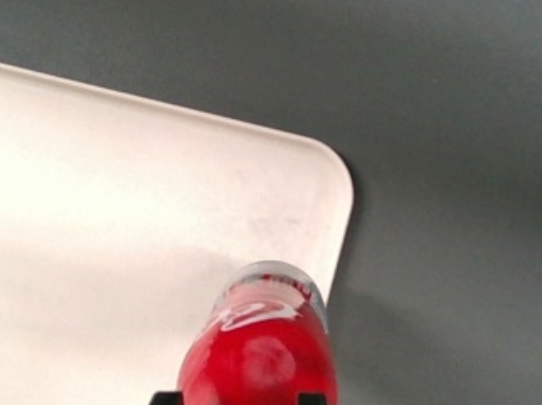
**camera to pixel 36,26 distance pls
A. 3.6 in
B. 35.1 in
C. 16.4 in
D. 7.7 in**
C

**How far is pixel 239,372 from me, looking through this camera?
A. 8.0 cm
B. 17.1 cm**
B

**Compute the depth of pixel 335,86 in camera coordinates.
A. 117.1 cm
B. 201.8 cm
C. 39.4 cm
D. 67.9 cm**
C

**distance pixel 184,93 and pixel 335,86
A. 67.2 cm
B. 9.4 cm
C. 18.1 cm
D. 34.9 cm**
B

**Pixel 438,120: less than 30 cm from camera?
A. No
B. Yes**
A

